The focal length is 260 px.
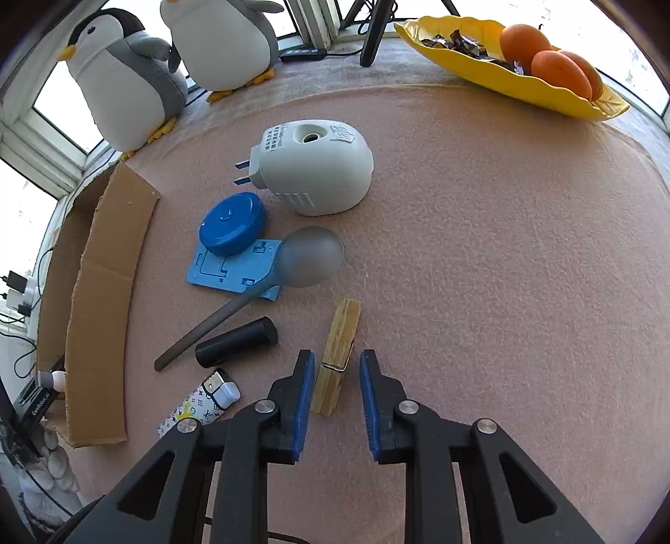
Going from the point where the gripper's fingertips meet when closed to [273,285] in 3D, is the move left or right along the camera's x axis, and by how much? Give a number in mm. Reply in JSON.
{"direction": "left", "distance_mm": 36}

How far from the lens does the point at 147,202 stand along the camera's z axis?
195 millimetres

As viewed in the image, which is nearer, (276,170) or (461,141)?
(276,170)

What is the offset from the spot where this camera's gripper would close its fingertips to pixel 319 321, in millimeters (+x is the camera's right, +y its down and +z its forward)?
(-10, -19, 12)

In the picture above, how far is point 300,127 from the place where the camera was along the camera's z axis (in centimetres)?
12.3

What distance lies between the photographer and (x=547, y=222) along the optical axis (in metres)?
0.125

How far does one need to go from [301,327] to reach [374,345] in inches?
1.63

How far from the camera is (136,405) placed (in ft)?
0.502

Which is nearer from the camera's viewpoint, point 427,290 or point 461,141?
point 427,290

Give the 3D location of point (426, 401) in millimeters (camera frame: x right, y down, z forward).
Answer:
(45, 56, 117)

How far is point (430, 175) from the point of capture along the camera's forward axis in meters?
0.152

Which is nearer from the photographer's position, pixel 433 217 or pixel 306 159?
pixel 306 159

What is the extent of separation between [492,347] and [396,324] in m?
0.055

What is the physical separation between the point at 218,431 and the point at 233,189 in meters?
0.179

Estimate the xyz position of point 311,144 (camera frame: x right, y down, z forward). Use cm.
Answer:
(-1.3, -7.5, 11.8)

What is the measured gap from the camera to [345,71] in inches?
8.48

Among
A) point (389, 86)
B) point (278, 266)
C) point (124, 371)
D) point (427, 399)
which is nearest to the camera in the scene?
point (427, 399)

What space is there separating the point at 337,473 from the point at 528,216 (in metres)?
0.194

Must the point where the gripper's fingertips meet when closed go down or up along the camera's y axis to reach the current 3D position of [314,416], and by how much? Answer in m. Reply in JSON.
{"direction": "down", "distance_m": 0.031}

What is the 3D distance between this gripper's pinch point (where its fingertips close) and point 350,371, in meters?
0.008

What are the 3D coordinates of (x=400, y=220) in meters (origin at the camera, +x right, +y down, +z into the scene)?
(0.038, -0.042, 0.147)

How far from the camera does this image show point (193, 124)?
253mm

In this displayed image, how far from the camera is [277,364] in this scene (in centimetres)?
13.9

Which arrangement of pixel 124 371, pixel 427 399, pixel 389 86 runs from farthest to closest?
pixel 389 86
pixel 124 371
pixel 427 399

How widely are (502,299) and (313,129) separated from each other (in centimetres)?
14.1

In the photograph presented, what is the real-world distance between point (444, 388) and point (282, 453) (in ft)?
0.289

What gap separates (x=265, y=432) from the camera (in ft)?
0.230
